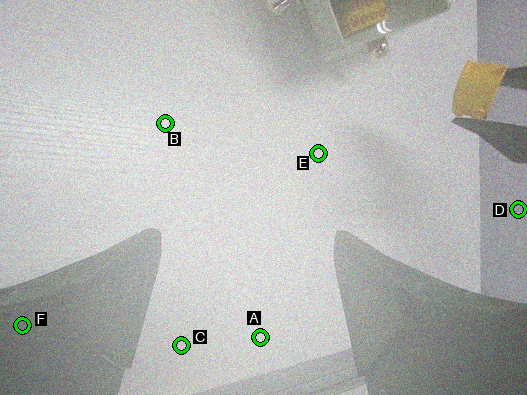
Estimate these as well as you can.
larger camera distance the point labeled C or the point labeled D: The point labeled D.
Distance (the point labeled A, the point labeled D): 23.0 inches.
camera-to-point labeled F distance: 2.5 inches.
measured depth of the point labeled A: 13.3 inches.
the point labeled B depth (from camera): 11.4 inches.
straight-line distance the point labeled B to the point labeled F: 9.7 inches.
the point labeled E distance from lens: 15.4 inches.
